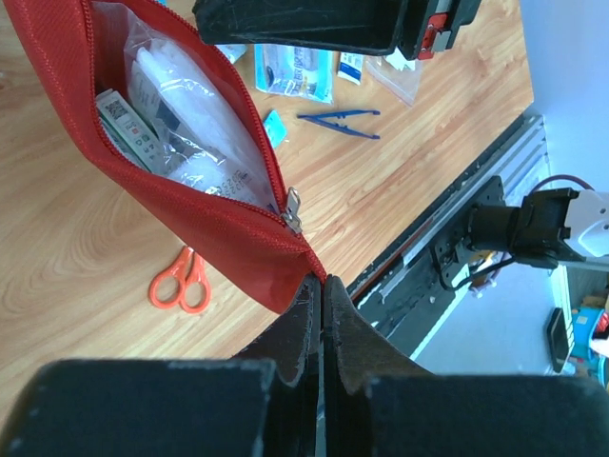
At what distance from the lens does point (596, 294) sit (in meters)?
3.555

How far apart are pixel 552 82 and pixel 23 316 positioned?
0.777m

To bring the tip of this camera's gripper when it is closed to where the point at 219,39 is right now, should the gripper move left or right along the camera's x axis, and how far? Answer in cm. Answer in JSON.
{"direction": "left", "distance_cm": 4.0}

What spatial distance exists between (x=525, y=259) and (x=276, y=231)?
1.452ft

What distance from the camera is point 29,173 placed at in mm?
243

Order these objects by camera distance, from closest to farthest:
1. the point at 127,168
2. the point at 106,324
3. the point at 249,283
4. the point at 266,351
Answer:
the point at 266,351, the point at 127,168, the point at 249,283, the point at 106,324

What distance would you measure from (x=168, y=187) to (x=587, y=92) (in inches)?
28.96

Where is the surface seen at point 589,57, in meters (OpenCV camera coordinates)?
(0.441, -0.265, 0.609)

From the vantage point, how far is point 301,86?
0.351 m

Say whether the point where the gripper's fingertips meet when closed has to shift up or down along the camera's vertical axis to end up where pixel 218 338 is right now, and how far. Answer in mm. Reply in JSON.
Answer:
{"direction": "down", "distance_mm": 69}

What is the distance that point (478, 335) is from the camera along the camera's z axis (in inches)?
24.32

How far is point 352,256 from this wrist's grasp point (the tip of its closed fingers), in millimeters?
279

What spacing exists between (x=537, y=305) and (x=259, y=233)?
0.790 m

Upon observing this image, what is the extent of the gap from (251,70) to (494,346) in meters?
0.580

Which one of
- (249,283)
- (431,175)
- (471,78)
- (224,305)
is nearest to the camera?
(249,283)

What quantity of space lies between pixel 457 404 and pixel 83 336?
0.287m

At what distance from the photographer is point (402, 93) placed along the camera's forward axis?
454 millimetres

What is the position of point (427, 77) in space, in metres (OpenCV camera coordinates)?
(0.147, -0.180, 0.483)

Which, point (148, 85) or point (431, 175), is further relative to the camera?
point (431, 175)

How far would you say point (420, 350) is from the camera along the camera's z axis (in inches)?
20.32

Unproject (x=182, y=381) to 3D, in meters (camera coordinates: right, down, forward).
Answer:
(-0.010, 0.012, 0.033)

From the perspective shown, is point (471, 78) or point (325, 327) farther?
point (471, 78)

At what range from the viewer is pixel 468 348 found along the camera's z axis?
0.603m

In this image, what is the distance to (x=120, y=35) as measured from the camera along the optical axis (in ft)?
0.579

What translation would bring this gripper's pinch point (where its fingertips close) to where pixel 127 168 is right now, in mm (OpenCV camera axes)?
(-71, -41, 5)

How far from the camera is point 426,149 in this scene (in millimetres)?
494

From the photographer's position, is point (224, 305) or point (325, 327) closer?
point (325, 327)
